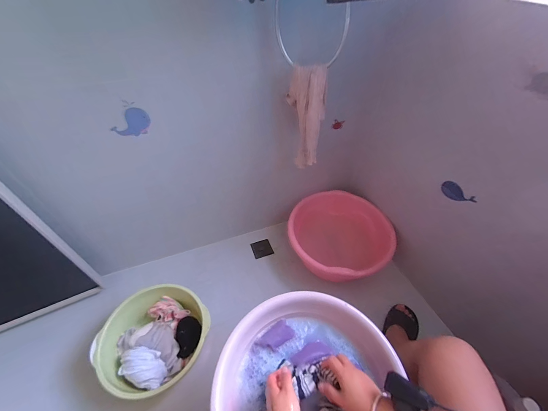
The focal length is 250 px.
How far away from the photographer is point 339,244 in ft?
3.850

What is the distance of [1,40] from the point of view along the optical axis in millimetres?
597

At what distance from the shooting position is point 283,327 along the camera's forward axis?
65.4cm

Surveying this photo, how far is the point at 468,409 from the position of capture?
47.1 cm

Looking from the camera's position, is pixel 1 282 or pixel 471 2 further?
pixel 1 282

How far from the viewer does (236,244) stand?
3.981 feet

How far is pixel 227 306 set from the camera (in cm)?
110.4

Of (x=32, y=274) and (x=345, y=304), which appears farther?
(x=32, y=274)

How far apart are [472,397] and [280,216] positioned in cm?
93.2

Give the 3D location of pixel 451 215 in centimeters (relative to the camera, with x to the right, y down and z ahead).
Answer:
(71.5, 4.0, 100.2)

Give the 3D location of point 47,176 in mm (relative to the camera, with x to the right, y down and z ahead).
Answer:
(-710, -92, 784)

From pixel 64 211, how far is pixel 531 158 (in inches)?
59.00

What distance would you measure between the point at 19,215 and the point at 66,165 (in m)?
0.196

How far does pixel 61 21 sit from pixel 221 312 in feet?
3.567

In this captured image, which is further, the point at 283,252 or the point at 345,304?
the point at 283,252

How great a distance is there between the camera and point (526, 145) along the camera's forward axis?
0.746 metres

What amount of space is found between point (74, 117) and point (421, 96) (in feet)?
4.197

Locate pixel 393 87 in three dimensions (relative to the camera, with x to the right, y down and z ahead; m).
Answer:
(0.514, -0.505, 1.070)

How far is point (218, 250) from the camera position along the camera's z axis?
1163 millimetres

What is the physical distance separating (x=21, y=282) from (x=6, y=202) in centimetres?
55.4

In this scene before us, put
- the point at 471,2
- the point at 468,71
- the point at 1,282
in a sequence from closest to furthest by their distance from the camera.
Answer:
the point at 471,2
the point at 468,71
the point at 1,282

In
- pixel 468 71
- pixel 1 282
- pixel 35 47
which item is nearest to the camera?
pixel 35 47

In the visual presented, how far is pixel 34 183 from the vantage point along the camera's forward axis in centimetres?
76.6
